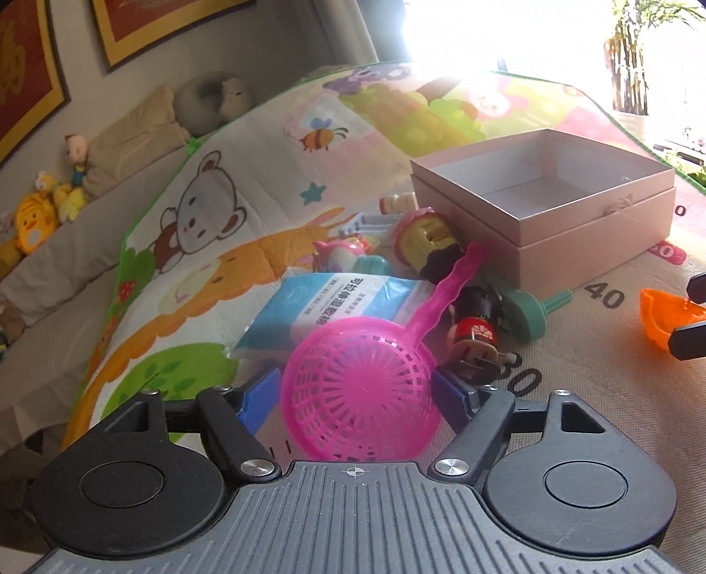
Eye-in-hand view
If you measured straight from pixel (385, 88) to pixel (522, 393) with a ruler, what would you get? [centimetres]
Approximately 54.3 centimetres
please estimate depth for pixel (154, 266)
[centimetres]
Approximately 60.7 centimetres
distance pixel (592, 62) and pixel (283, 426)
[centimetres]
Approximately 214.7 centimetres
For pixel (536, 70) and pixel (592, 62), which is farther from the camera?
Pixel (536, 70)
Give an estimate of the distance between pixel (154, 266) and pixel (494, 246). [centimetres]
Approximately 65.5 centimetres
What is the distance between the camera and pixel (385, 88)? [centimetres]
Approximately 50.5 centimetres
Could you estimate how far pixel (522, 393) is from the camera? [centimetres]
Approximately 15.4 centimetres
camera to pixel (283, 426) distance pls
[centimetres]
Approximately 18.2 centimetres
